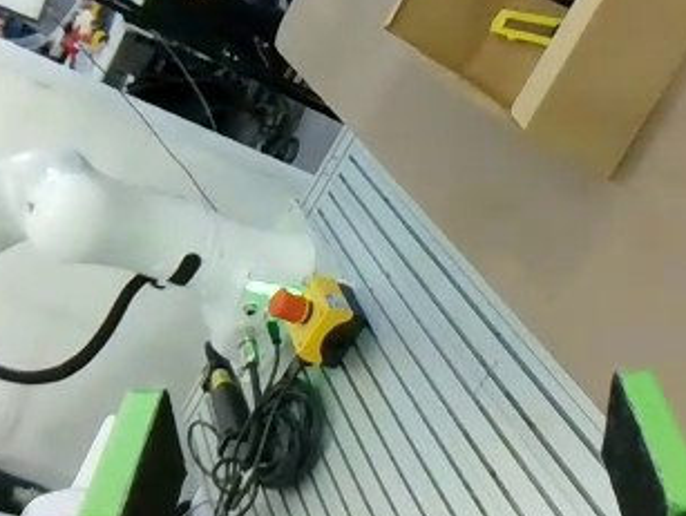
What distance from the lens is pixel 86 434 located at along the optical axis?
8.188 feet

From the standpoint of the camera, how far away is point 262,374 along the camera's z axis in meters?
1.057

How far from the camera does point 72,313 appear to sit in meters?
2.257

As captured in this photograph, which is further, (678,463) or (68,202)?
(68,202)

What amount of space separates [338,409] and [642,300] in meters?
0.545

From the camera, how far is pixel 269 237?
1067 millimetres

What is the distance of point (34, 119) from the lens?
194.5 cm

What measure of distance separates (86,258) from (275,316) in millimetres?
237

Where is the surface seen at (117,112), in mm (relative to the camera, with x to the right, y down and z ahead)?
(-588, -367, 2018)

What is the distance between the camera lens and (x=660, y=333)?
0.443m

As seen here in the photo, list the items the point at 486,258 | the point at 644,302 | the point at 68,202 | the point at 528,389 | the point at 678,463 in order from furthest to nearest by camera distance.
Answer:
1. the point at 68,202
2. the point at 528,389
3. the point at 486,258
4. the point at 644,302
5. the point at 678,463

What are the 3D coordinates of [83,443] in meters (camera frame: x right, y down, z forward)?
(-0.842, 0.616, 2.511)

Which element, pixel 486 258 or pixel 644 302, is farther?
pixel 486 258

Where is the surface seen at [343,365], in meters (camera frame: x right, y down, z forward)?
(-0.001, 0.129, 0.968)

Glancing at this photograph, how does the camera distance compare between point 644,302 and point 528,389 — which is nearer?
point 644,302

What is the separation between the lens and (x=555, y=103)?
46.7cm

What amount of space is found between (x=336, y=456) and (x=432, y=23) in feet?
1.667

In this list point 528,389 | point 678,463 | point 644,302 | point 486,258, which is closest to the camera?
point 678,463

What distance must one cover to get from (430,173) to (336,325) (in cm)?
29.9

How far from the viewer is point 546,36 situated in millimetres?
605

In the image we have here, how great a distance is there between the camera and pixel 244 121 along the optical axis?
336.5 centimetres

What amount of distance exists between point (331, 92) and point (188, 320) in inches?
63.51

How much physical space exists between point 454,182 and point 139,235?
0.451 meters
